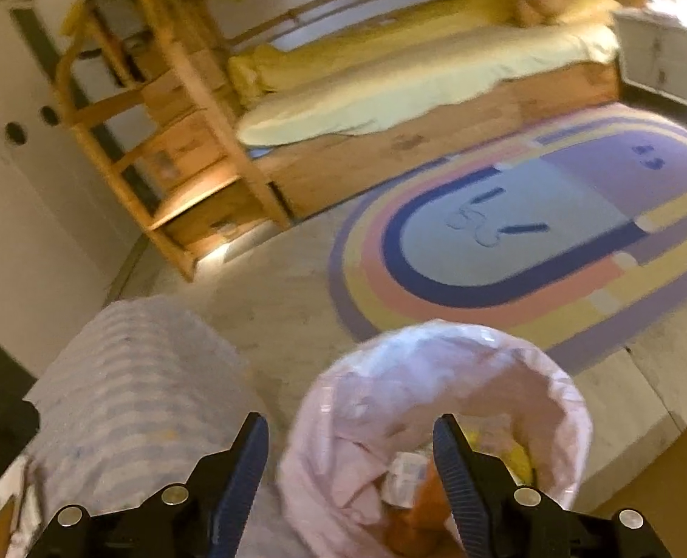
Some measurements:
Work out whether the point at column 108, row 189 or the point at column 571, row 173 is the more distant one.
The point at column 108, row 189
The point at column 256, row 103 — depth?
1.60 m
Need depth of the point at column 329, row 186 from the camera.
1.28 m
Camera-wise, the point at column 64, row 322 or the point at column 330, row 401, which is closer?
The point at column 330, row 401
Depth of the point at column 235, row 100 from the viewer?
1.66 m
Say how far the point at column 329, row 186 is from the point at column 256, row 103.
0.70 m
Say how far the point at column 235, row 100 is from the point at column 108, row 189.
1.06 m
